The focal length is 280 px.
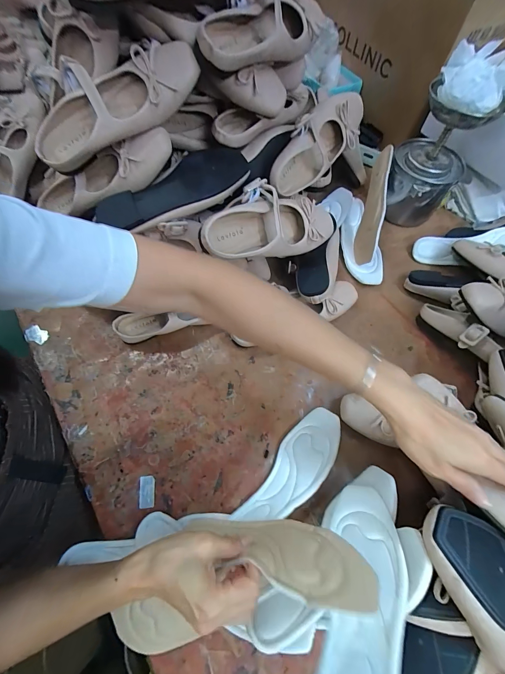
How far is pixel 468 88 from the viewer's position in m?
0.397

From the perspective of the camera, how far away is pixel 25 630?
0.275m

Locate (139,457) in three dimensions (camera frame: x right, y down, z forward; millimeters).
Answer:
(-169, 180, 413)

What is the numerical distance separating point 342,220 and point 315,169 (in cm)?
12.3

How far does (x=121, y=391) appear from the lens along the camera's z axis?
460 millimetres

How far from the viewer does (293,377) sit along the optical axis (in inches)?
18.43

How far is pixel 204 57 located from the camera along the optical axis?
0.347 metres

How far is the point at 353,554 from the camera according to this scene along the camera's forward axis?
275 millimetres

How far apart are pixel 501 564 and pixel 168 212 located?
54.9 cm

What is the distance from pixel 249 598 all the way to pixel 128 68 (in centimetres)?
63.6

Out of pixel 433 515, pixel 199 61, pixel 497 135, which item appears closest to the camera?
pixel 433 515

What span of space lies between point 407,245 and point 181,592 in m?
0.685

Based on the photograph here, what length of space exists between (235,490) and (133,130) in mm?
519

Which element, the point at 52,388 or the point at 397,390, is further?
the point at 52,388

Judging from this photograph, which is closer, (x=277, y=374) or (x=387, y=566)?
(x=387, y=566)

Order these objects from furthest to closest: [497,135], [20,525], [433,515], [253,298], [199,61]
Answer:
[497,135] > [20,525] > [199,61] > [433,515] > [253,298]

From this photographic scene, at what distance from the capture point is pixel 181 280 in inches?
9.38

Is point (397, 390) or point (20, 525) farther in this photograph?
point (20, 525)

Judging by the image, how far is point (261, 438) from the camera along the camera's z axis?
426mm

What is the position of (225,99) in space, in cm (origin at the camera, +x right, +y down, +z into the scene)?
(-4.3, -37.4, 43.4)

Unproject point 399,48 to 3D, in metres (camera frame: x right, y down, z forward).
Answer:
(0.318, -0.625, 0.597)

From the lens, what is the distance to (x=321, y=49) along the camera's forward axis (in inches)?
28.29

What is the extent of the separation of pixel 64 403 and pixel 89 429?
0.062 m
